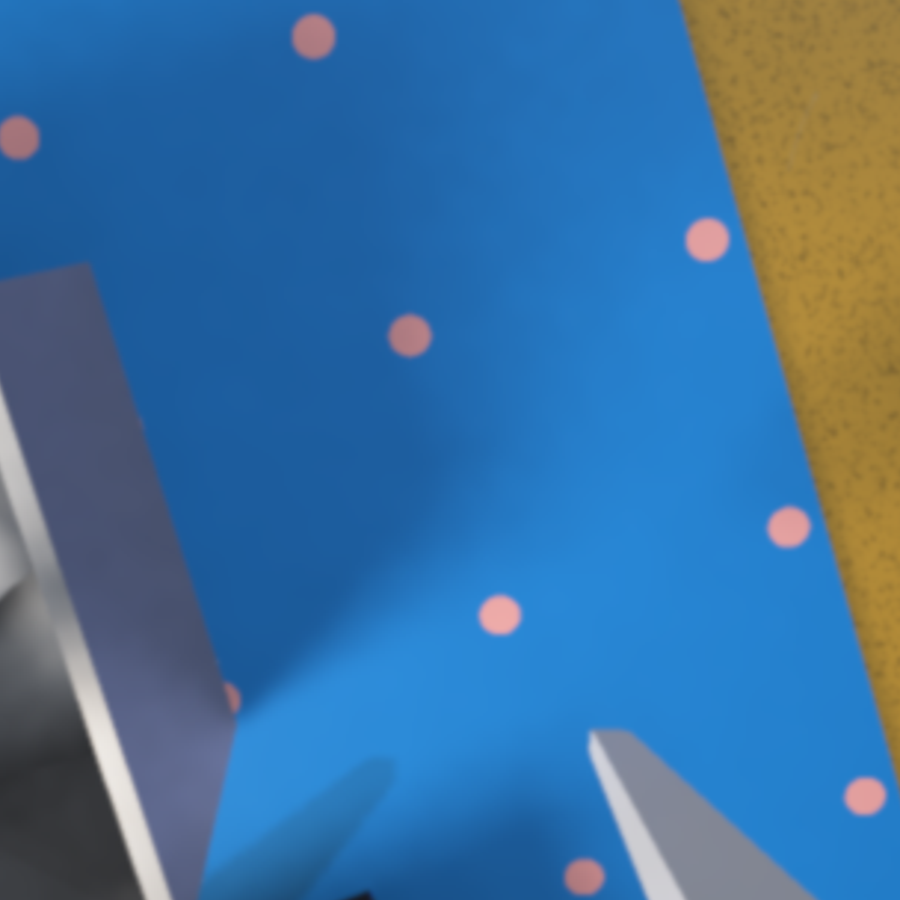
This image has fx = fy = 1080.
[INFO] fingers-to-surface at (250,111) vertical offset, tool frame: 3.9 in up
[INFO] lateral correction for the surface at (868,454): Right
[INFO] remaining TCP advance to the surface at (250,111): 1.8 in
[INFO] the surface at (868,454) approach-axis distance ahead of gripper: 1.7 in
